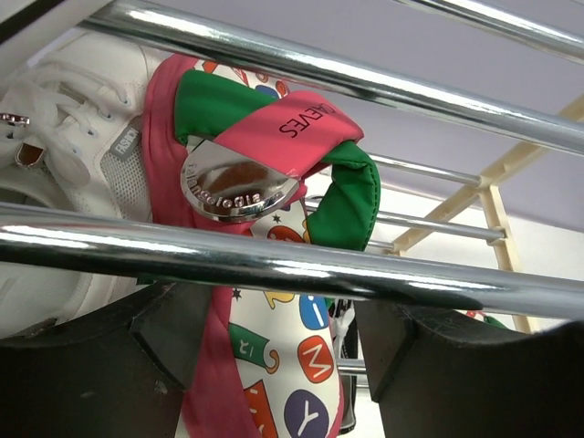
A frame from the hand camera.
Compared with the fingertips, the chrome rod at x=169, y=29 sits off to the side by 0.9 inches to the left.
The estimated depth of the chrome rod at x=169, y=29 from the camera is 3.2 inches.
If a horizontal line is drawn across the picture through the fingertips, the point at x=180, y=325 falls below it.
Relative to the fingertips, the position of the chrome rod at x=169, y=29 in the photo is higher.
